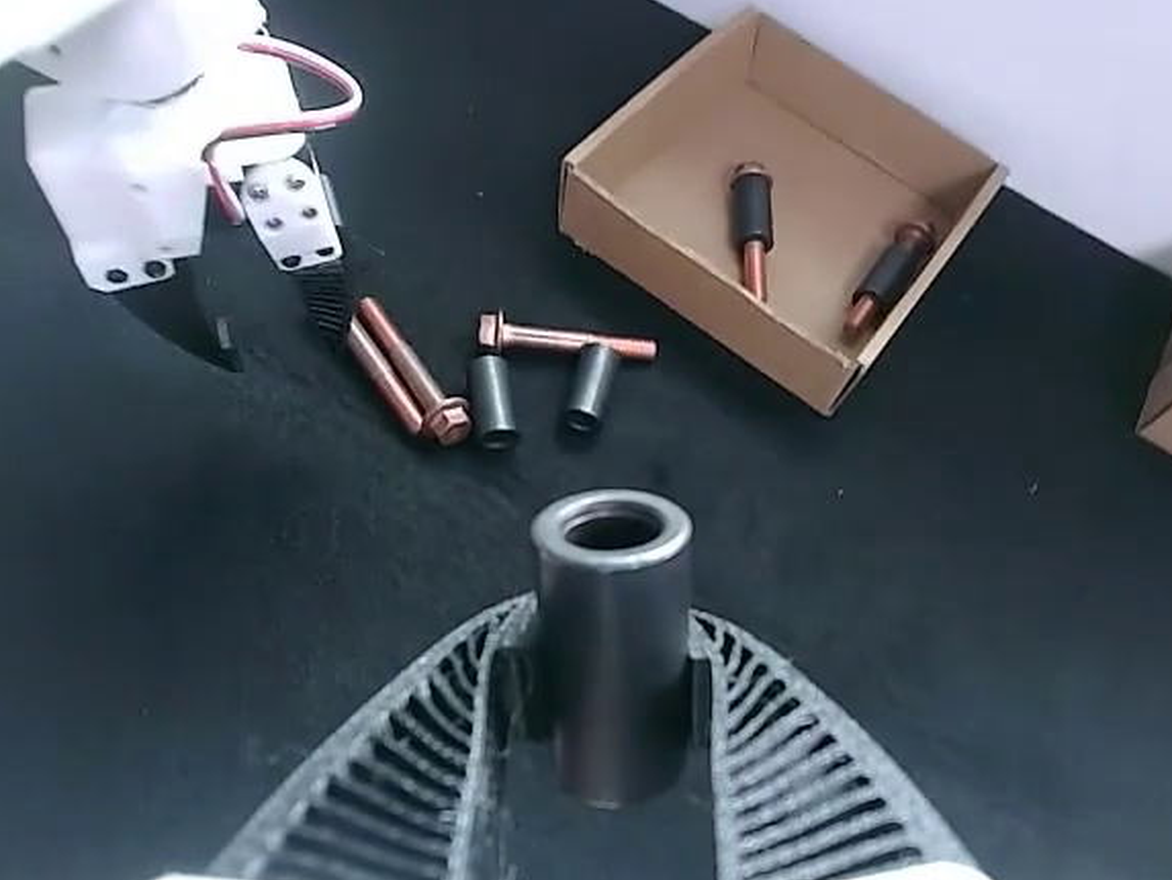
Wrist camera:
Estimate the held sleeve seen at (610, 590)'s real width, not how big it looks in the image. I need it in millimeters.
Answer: 21 millimeters.
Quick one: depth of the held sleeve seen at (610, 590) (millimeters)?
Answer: 112 millimeters.
